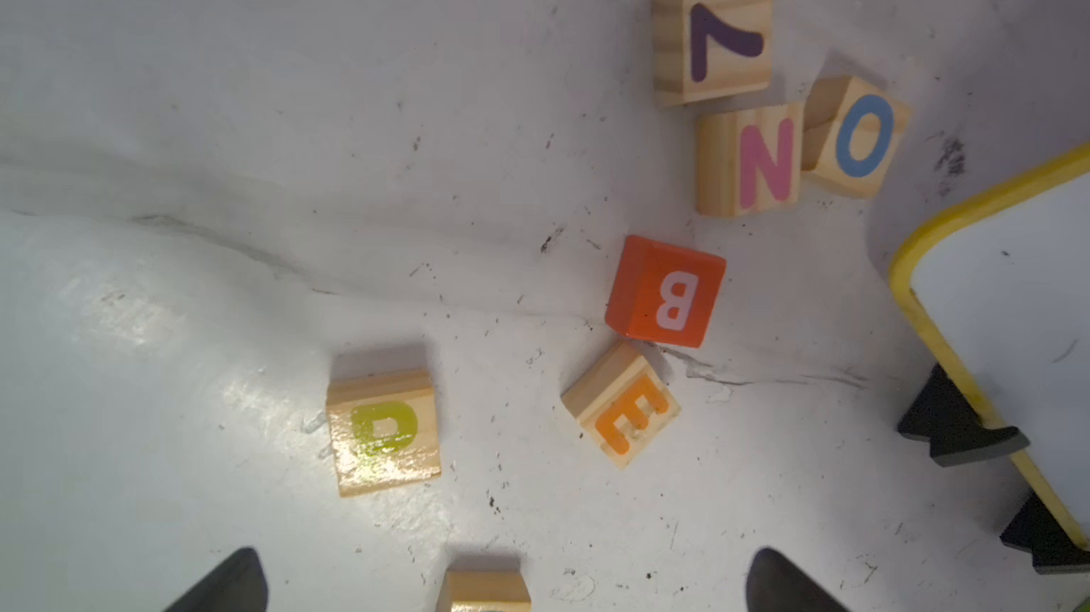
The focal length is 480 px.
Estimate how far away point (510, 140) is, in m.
0.140
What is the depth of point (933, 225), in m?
0.154
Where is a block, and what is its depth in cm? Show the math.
Location: (710, 14)
Opposite edges: (653, 42), (771, 37)
Size in pixels = √((771 − 653)² + (42 − 37)²) = 118 px
Real size ≈ 3.4 cm
Distance = focal length × real size / size in pixels = 480 × 3.4 / 118 = 13.8 cm
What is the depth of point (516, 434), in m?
0.168
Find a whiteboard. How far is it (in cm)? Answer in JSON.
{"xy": [1060, 292], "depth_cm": 15.9}
